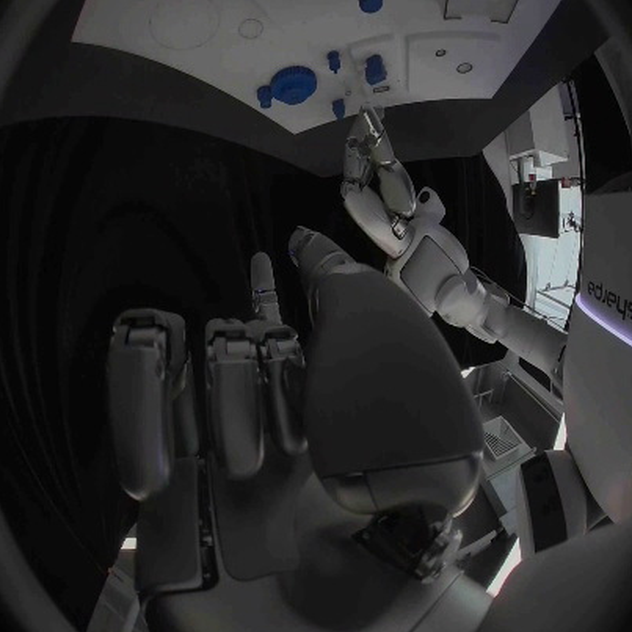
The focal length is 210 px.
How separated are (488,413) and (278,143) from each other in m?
3.429

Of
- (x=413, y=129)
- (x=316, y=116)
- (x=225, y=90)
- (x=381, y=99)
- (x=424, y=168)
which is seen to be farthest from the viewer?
(x=424, y=168)

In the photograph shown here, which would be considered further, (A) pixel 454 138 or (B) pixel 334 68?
(A) pixel 454 138

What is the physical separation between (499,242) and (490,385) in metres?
2.049

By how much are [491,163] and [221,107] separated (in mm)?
1636

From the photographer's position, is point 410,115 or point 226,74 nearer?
point 226,74

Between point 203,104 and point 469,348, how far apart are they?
65.63 inches

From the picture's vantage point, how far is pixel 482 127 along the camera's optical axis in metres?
0.321

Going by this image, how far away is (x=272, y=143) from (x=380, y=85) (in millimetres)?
277

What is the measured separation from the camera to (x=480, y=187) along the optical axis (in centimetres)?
103.7

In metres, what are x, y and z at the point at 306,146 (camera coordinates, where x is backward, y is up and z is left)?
(-0.461, 0.342, 0.024)

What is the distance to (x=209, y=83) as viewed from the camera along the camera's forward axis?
0.561 feet

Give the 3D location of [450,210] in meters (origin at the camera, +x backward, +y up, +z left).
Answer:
(-1.119, 0.529, -0.872)

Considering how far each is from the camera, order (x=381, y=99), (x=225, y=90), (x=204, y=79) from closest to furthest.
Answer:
(x=204, y=79) → (x=225, y=90) → (x=381, y=99)

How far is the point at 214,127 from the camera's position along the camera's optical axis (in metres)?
0.277

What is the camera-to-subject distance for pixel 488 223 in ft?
3.526

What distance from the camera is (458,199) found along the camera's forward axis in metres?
1.094

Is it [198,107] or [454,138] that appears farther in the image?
[454,138]

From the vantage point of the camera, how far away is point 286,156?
0.503 m

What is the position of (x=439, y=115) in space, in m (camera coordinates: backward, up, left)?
(-0.302, 0.320, -0.252)

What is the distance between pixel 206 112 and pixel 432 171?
1.331 m

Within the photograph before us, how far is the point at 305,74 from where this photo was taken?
187 millimetres

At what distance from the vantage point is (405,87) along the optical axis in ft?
0.727
